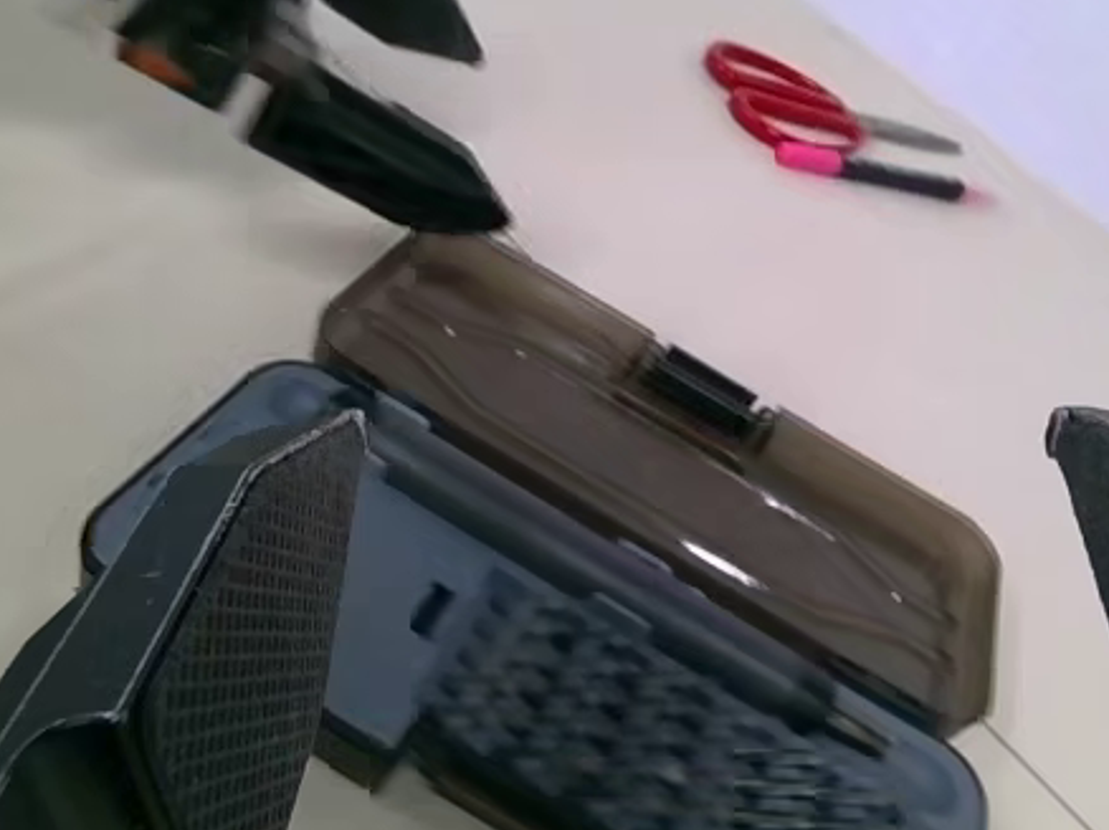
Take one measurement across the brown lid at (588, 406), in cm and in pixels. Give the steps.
Actual span ≈ 21.0 cm
Edges: (368, 274), (990, 649)
Span in pixels = √((990 − 368)² + (649 − 274)²) = 726 px
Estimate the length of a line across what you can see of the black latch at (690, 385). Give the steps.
Actual span ≈ 3.8 cm
Edges: (652, 362), (756, 425)
Span in pixels = √((756 − 652)² + (425 − 362)²) = 122 px
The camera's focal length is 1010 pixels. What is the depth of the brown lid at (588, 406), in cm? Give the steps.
Distance from the camera = focal length × actual span ÷ span in pixels = 1010 × 21.0 ÷ 726 = 29.2 cm
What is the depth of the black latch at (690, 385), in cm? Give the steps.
Distance from the camera = focal length × actual span ÷ span in pixels = 1010 × 3.8 ÷ 122 = 31.5 cm
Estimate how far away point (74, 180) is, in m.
0.285
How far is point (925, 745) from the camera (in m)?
0.242
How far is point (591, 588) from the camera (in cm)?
23.7
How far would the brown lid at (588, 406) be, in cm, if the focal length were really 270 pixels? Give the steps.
Distance from the camera = focal length × actual span ÷ span in pixels = 270 × 21.0 ÷ 726 = 7.8 cm
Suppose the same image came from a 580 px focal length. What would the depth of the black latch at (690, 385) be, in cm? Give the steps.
Distance from the camera = focal length × actual span ÷ span in pixels = 580 × 3.8 ÷ 122 = 18.1 cm
